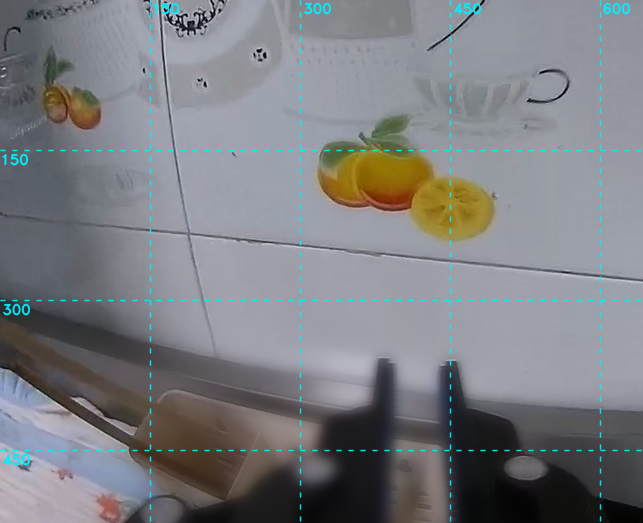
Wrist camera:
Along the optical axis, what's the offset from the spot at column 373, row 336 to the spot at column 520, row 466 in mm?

-249mm

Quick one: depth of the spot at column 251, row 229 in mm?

314mm

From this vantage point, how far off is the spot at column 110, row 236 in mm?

362mm

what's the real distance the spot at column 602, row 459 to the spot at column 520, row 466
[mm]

292mm

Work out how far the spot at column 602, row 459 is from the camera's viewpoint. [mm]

293mm

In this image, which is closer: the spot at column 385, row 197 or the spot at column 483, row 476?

the spot at column 483, row 476

